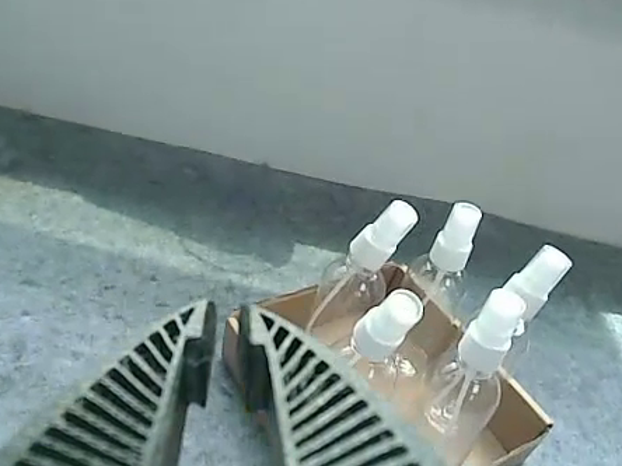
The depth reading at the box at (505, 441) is 0.427 meters.
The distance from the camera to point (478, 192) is 0.635 meters.
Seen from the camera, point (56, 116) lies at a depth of 0.589 meters.
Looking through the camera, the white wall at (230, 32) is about 0.556 meters away.
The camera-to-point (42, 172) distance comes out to 0.524 meters.
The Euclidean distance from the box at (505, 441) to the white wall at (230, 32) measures 0.393 meters.
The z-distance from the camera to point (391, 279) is 0.487 meters.
